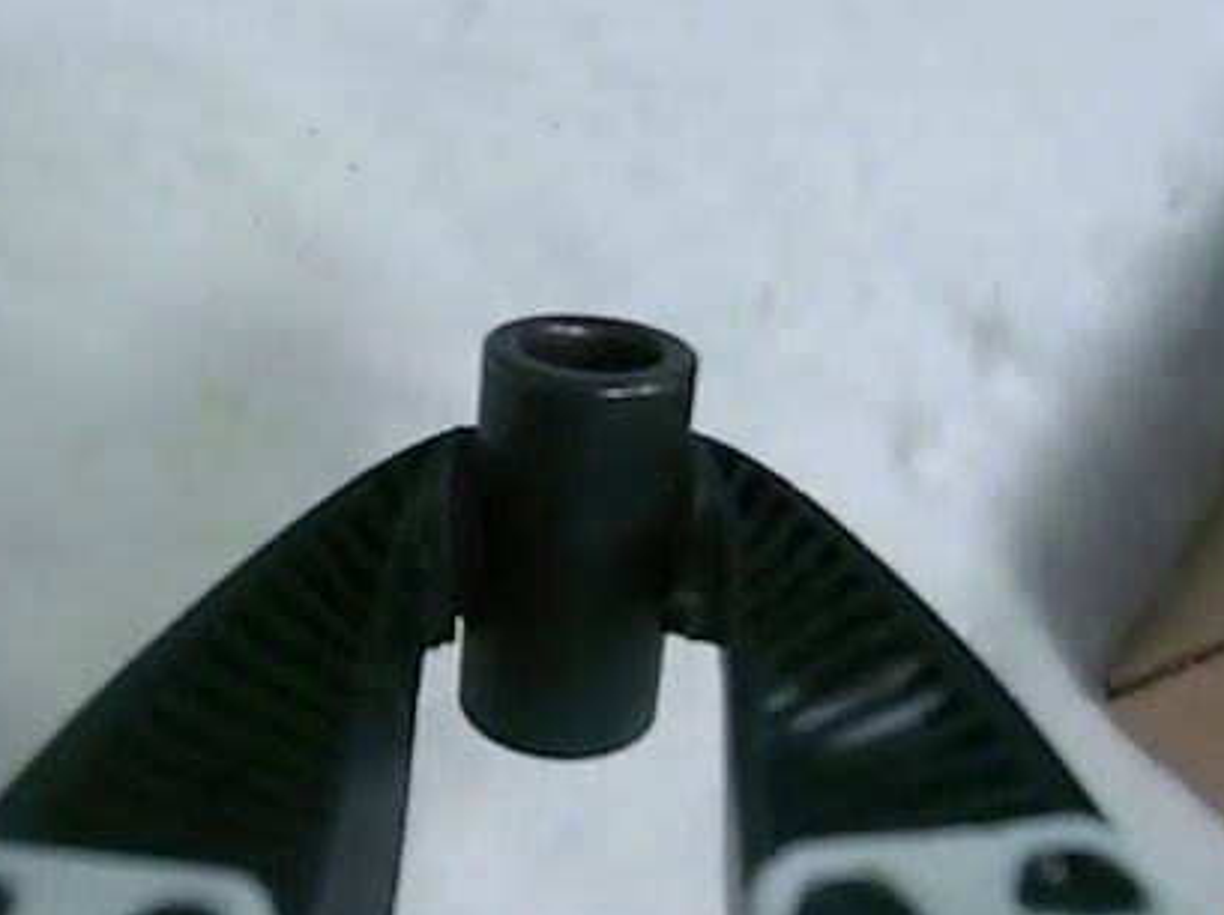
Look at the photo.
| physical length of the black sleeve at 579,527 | 4 centimeters |
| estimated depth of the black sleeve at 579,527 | 12 centimeters |
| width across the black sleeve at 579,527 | 2 centimeters |
